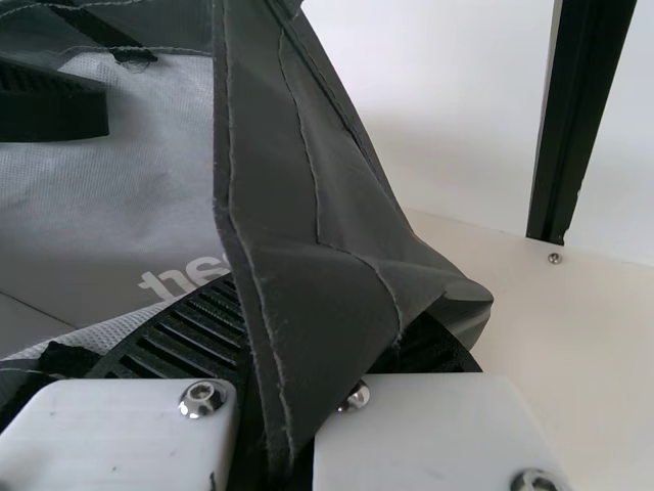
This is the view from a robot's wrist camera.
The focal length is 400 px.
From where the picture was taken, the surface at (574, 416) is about 35.5 cm away.
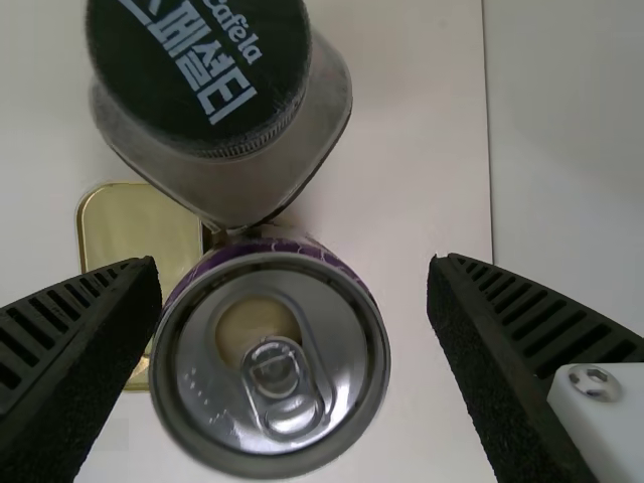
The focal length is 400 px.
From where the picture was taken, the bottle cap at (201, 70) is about 6.9 cm away.
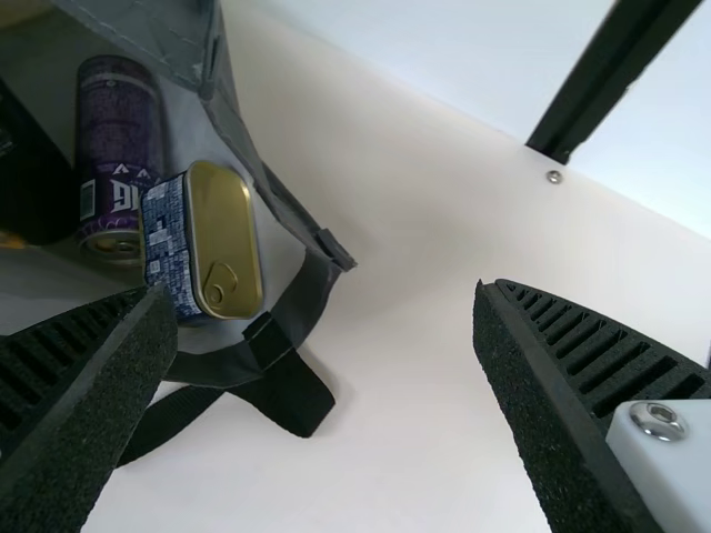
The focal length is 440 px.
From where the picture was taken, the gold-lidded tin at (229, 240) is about 28.3 cm away.
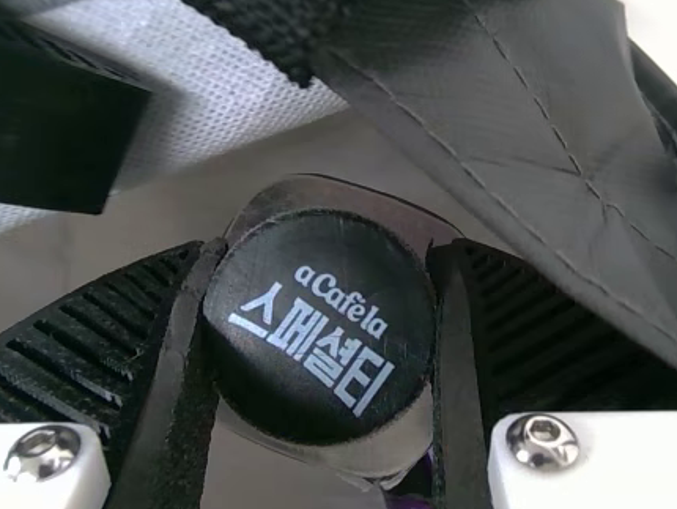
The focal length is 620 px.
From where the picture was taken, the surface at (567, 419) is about 6.8 cm away.
